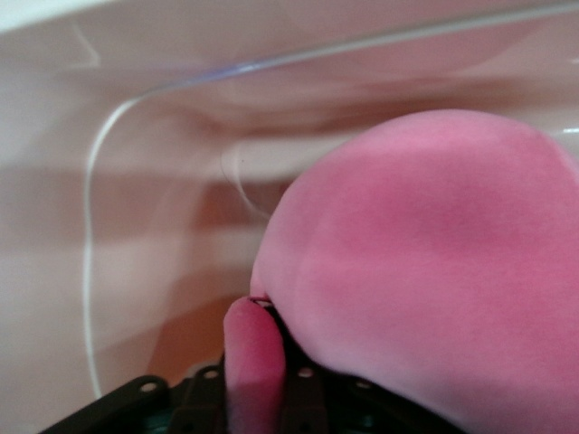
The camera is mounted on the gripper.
Input: what depth is the spot at x=60, y=391 at
Use inches. No need to be exact. Format: JSON
Output: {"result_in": 6}
Input: The spot at x=467, y=72: more than 10 inches from the lens or not? Format: JSON
Output: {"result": false}
Input: Tell me the distance between the camera and the spot at x=285, y=201. Use inches. No need to be exact. Format: JSON
Output: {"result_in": 6}
